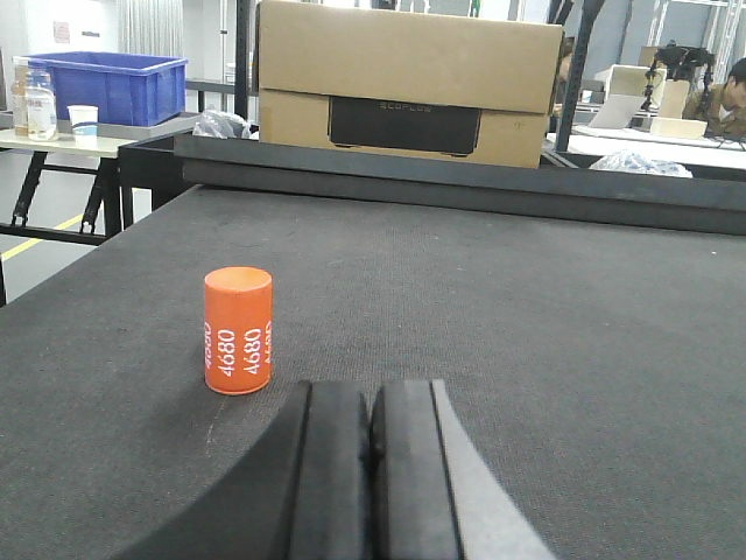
**Question:** Does the orange cylinder measure less than 20 millimetres from side to side? Answer yes or no.
**Answer:** No.

**Question:** Quick question, how long is the orange cylinder (mm)?
**Answer:** About 88 millimetres.

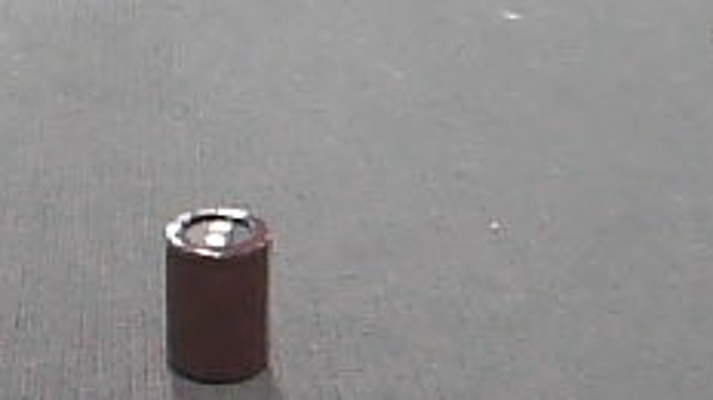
**Question:** Does the dark red cylindrical capacitor measure less than 44 millimetres from side to side? Answer yes or no.
**Answer:** Yes.

**Question:** Quick question, how long is the dark red cylindrical capacitor (mm)?
**Answer:** About 48 millimetres.

